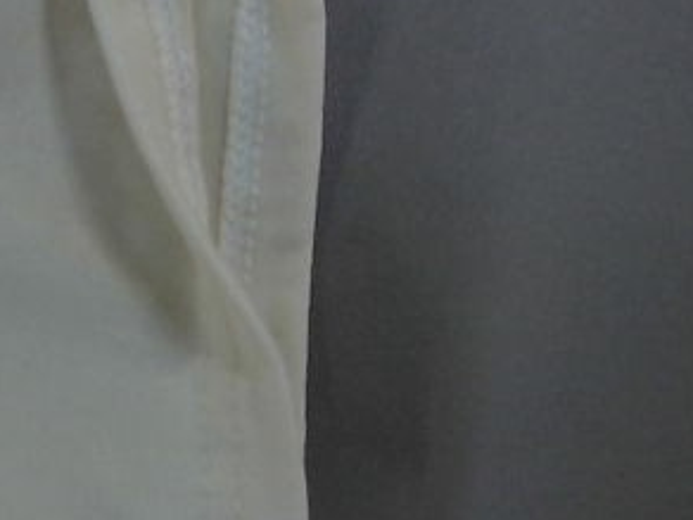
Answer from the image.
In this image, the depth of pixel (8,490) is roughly 7.6 in.
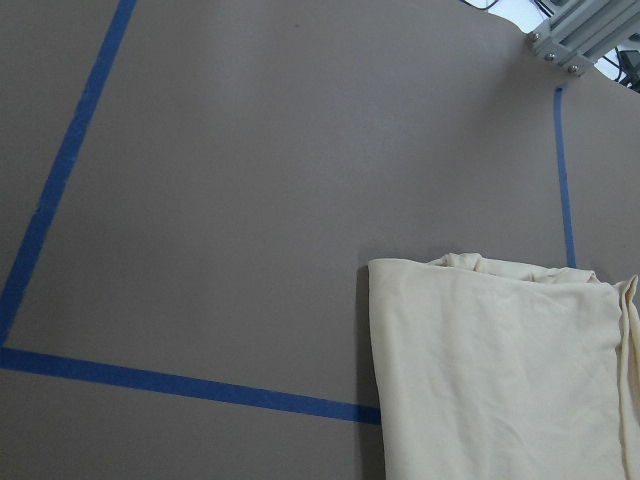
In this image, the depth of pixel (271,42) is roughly 13.9 in.
